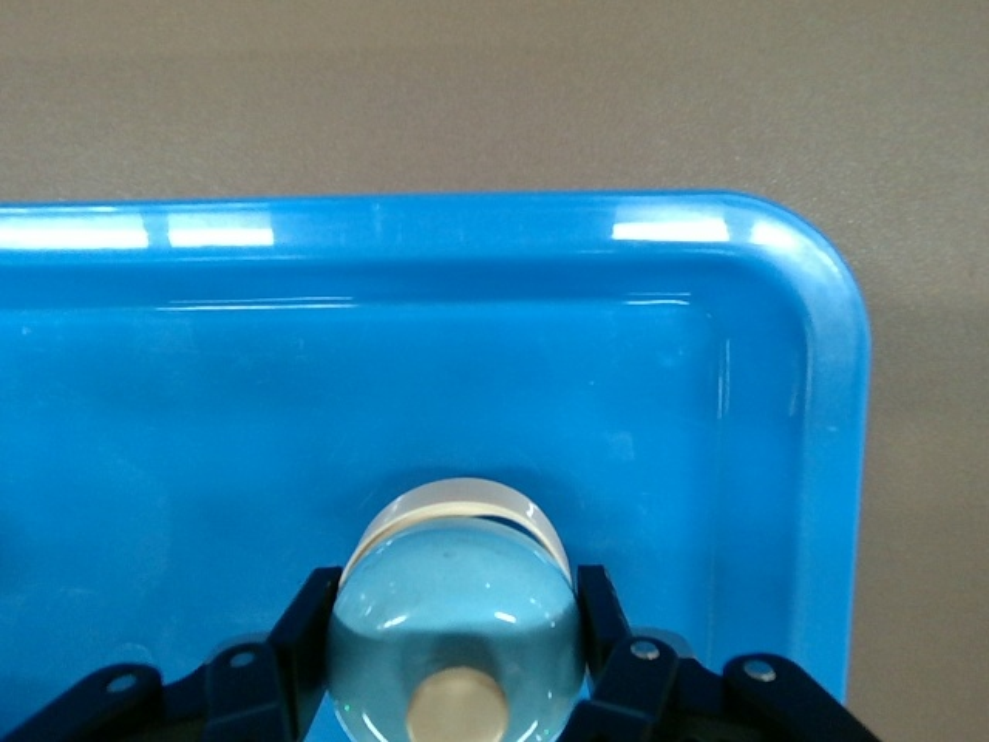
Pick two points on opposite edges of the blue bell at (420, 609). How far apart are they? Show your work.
Real size ≈ 5.2 cm
Endpoints: (334, 609), (578, 609)
Apparent size = 578 − 334 = 244 px
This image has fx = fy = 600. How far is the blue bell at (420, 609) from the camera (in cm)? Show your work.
Depth = focal length × real size / apparent size = 600 × 5.2 / 244 = 12.8 cm
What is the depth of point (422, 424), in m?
0.167
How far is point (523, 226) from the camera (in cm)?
12.9
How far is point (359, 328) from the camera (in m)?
0.164
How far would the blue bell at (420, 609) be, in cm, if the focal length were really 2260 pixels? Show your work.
Depth = focal length × real size / apparent size = 2260 × 5.2 / 244 = 48.2 cm
